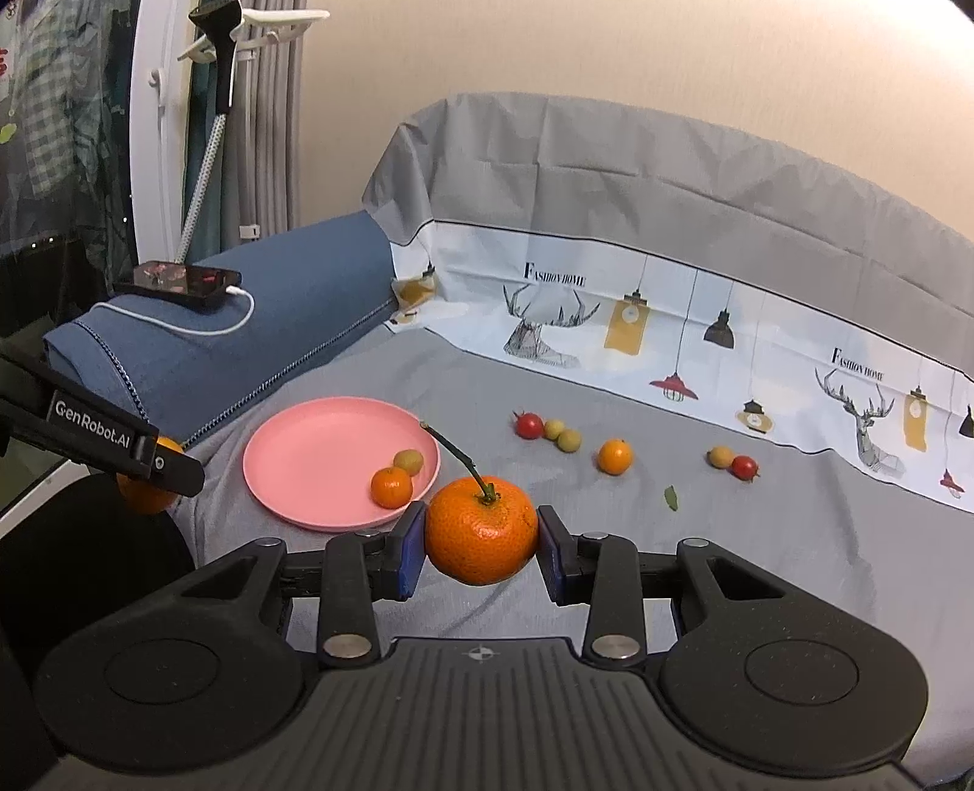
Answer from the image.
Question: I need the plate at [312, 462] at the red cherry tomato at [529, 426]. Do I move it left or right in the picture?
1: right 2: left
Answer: 1

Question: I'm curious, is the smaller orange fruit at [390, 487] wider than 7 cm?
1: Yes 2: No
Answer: 2

